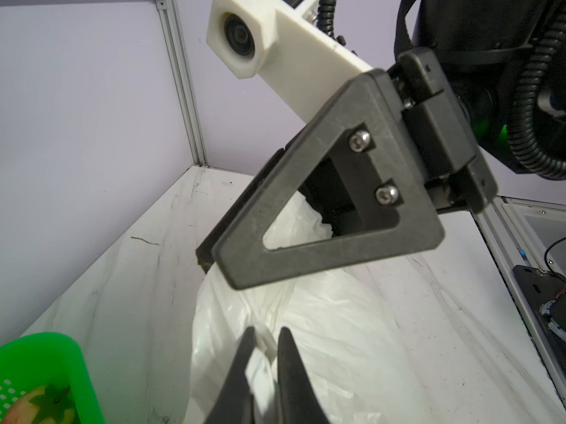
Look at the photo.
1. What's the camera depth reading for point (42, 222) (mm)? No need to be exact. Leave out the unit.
354
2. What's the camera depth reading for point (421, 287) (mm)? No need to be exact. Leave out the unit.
412
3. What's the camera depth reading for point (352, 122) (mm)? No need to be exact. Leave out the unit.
86
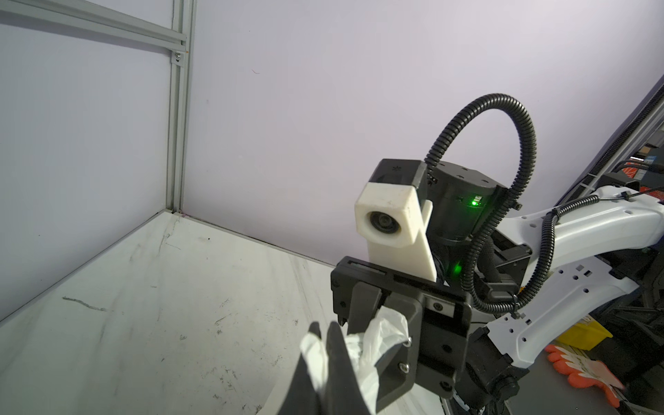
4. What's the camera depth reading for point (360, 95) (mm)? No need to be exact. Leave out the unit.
544
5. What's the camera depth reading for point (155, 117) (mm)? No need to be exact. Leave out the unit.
520
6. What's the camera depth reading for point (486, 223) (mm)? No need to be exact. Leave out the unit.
204
